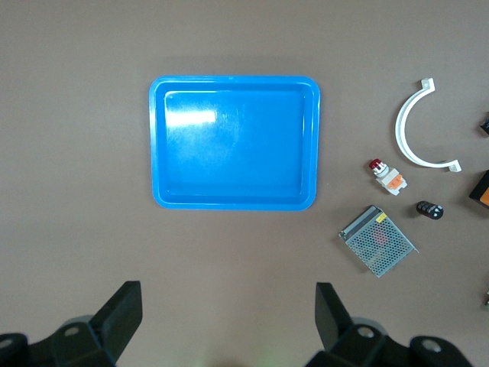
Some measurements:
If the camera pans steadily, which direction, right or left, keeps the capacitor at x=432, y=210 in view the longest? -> right
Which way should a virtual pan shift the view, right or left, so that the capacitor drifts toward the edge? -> left
